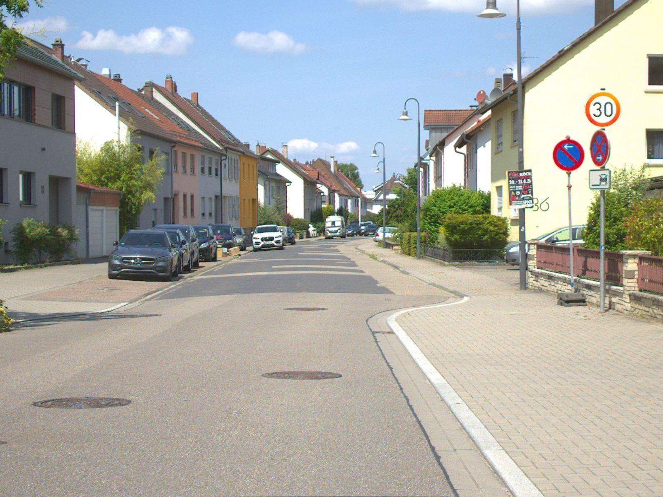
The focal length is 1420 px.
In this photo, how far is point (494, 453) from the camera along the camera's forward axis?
9538 millimetres

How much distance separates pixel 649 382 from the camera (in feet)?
43.8

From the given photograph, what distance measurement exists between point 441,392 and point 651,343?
5087 millimetres

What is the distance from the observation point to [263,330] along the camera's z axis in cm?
2095

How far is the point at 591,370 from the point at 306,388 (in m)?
3.17

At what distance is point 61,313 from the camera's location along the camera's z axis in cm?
2582

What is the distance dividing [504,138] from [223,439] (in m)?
53.3

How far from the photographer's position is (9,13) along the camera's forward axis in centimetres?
2155

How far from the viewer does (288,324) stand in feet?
72.2

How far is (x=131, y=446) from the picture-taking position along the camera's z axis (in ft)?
32.4

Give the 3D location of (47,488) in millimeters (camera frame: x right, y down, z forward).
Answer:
(-1641, 1380, 8225)

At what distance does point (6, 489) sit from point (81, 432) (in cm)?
213

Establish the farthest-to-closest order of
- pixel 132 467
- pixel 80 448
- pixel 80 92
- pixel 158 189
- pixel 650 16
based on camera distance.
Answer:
1. pixel 158 189
2. pixel 80 92
3. pixel 650 16
4. pixel 80 448
5. pixel 132 467

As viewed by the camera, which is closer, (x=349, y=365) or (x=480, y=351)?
(x=349, y=365)

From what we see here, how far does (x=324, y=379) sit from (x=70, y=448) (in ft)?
15.9

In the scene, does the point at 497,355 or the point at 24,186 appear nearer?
the point at 497,355

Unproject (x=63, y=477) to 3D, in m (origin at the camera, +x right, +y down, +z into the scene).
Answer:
(-1.65, 1.40, 8.74)

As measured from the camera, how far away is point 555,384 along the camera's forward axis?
44.0 feet

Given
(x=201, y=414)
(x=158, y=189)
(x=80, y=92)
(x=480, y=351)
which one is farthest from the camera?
(x=158, y=189)

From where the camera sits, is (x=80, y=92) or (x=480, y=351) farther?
(x=80, y=92)

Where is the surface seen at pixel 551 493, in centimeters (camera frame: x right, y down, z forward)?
(126, 140, 815)

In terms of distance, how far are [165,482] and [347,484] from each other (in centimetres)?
109

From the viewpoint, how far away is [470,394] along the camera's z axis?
1288 centimetres
